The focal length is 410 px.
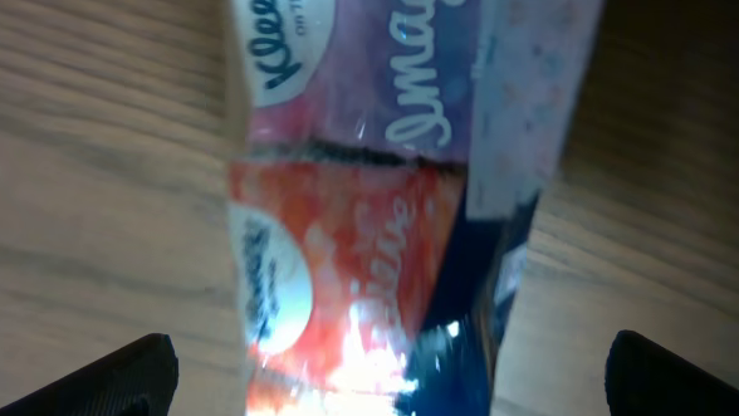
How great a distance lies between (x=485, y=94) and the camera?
0.241ft

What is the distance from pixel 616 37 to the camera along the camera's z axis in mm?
121

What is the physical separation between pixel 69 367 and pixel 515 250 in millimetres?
206

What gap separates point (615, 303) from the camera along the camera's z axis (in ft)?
0.491

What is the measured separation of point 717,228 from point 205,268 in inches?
7.30

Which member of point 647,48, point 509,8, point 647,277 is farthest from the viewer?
point 647,277

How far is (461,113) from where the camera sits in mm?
75

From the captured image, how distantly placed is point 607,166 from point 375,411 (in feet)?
0.346

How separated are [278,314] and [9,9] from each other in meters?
0.142

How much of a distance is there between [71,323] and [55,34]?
0.395 ft

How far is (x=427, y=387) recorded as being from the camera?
0.093m

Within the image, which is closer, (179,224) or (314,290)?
(314,290)

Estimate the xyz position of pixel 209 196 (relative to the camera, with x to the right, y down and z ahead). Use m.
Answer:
(-0.059, -0.004, 0.151)

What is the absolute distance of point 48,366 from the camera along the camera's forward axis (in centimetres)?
18.8

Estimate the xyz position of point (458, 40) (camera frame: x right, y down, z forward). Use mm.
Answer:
(15, -29, 71)

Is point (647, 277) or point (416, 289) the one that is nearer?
point (416, 289)

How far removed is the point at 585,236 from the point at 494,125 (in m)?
0.089

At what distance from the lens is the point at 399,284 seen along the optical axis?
8.5cm

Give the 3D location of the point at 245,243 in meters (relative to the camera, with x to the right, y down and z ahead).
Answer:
(-0.027, 0.008, 0.089)

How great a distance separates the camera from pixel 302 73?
78 mm

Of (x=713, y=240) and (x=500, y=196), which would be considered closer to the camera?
(x=500, y=196)

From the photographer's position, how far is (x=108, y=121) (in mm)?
145

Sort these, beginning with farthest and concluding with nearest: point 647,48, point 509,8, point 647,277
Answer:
point 647,277, point 647,48, point 509,8
